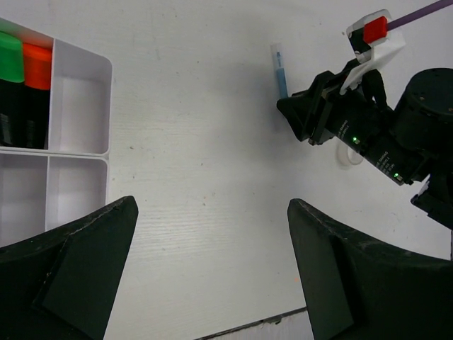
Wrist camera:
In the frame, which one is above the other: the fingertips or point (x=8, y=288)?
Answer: The fingertips.
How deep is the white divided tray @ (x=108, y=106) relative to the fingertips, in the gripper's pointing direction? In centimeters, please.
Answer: 14.7 centimeters.
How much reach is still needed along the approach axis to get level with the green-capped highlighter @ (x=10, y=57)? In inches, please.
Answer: 4.9 inches.
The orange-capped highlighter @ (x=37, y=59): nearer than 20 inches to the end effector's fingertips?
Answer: Yes.
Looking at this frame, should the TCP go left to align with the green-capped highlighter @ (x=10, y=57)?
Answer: Yes.
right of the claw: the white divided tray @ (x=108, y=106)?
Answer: No.
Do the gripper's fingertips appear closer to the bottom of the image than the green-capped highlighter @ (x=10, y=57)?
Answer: Yes.
